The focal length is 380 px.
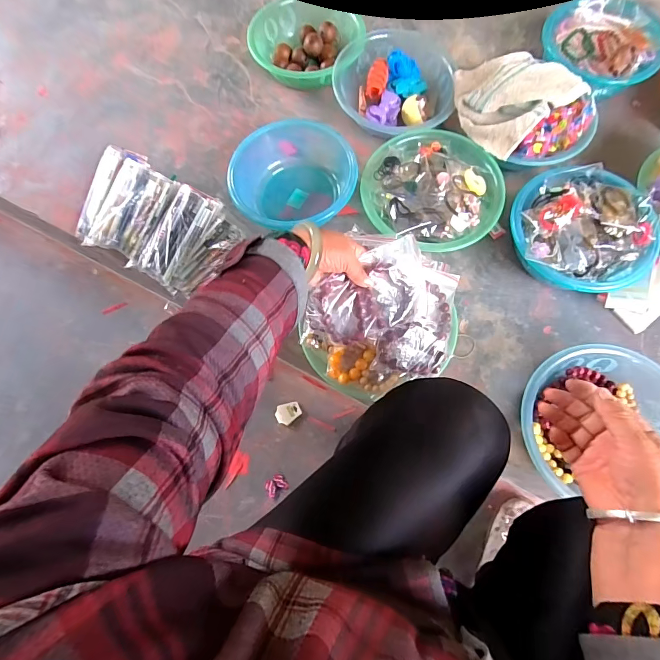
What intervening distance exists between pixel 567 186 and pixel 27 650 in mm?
781

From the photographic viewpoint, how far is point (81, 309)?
86.0 centimetres

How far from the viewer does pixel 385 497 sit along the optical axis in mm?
362

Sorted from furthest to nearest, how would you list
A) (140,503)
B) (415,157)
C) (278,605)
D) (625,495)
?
(415,157) > (625,495) > (278,605) > (140,503)

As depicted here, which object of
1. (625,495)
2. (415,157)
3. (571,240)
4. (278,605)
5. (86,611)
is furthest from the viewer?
(415,157)

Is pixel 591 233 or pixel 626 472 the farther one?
pixel 591 233

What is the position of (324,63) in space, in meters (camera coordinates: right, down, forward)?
(-0.011, -0.570, 0.810)

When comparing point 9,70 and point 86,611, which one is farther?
point 9,70

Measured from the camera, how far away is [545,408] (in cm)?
37.1

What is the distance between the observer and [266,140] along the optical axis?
27.20 inches

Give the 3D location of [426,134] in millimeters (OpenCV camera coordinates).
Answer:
(172, -350, 678)

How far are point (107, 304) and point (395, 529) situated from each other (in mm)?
810

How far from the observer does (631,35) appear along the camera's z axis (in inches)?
29.40

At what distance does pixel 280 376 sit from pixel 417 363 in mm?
371

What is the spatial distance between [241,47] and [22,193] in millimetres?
567

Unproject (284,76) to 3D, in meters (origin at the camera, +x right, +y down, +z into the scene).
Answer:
(-0.095, -0.525, 0.786)

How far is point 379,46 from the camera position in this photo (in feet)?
2.518

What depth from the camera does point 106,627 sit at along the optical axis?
140 mm

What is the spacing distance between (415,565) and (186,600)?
0.219 metres

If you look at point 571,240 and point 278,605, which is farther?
point 571,240

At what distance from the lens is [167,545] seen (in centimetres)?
18.5

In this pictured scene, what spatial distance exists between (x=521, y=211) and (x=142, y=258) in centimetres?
63.9

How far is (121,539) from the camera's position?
169 mm
